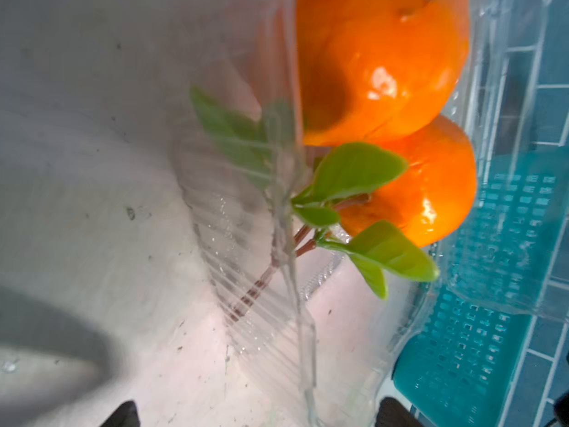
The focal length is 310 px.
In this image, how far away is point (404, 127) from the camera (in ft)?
0.319

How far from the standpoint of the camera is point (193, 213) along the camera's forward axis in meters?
0.106

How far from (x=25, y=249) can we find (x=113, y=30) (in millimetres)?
56

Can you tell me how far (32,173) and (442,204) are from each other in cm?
13.2

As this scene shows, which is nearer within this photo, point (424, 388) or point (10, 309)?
point (10, 309)

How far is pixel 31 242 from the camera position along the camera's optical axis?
0.070 m

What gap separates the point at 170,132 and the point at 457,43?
0.084 meters

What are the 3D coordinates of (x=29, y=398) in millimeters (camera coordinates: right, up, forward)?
(-69, -47, 75)

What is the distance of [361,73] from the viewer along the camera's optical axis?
8.1 cm

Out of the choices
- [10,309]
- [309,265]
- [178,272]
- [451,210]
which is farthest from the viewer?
[309,265]

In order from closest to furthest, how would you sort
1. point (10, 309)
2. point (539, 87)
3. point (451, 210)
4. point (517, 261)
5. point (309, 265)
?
point (10, 309), point (451, 210), point (309, 265), point (517, 261), point (539, 87)

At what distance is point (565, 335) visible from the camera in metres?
0.576

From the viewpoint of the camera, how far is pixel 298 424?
0.694 feet

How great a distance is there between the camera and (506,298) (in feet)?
1.101

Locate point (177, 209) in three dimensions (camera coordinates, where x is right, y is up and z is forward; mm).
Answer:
(-36, 1, 101)

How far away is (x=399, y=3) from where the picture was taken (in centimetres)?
7.9

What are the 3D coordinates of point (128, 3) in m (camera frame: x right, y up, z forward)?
(-0.040, 0.050, 0.078)

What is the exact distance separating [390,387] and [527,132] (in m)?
0.414

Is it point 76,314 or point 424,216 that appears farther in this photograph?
point 424,216

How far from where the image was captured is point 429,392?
364 mm

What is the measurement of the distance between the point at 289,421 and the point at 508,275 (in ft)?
0.904

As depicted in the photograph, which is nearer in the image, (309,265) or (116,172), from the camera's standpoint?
(116,172)
